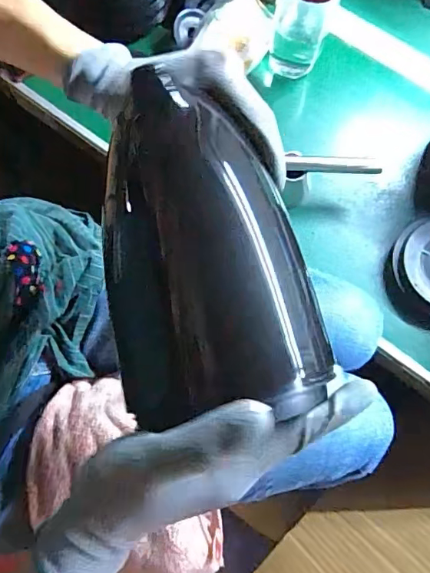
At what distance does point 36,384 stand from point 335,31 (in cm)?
59.3

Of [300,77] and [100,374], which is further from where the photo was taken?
[300,77]

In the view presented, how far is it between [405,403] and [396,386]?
0.025 m

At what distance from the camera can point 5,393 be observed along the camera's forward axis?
0.434m

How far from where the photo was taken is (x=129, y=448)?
0.848ft

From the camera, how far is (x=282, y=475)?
462 millimetres

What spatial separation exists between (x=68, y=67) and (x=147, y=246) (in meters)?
0.137

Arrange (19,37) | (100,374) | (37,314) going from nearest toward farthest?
(19,37), (37,314), (100,374)

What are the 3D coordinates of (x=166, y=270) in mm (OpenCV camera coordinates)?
(-38, -15, 377)

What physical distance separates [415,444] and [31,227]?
0.556m

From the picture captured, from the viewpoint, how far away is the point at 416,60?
69.3cm

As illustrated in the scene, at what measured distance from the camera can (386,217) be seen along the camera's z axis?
61.0 centimetres

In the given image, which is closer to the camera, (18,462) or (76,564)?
(76,564)

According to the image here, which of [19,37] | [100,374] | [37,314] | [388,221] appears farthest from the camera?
[388,221]

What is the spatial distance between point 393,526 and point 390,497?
0.035m

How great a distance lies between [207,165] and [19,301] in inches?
9.19

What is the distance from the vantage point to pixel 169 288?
380 millimetres

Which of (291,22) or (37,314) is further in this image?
(291,22)

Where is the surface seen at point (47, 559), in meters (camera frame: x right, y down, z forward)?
(-0.088, 0.141, 0.272)

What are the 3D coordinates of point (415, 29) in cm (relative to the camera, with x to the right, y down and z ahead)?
(29.4, -38.2, 69.6)

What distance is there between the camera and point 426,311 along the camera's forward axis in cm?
56.7

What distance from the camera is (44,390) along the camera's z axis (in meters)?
0.521

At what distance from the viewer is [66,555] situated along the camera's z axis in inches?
10.65
